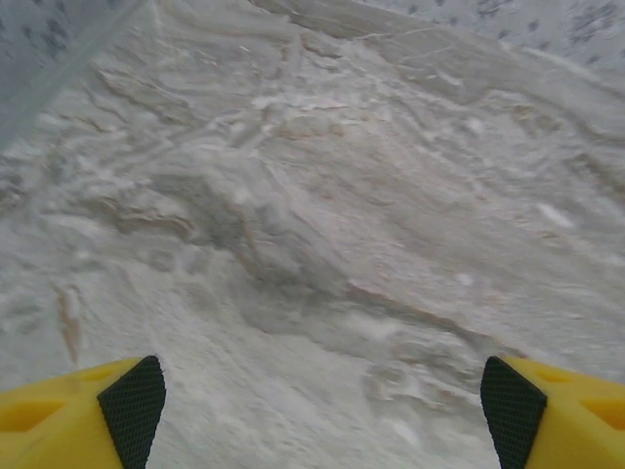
Query: Find the distance between the spot at (418, 263) and the camera. A rough figure will do.
Result: Approx. 28cm
Query: So how far away from us is the spot at (304, 451) in this picture? A rough figure will do.
Result: Approx. 21cm
Query: What's the camera depth reading for the spot at (554, 67)? A rough figure will do.
Result: Approx. 44cm
Query: what is distance of the spot at (257, 434) to the camera
A rough figure will do.
Result: Approx. 21cm
Query: Please determine whether the spot at (370, 95) is closer to the camera than the spot at (477, 391). Answer yes or no.
Result: No
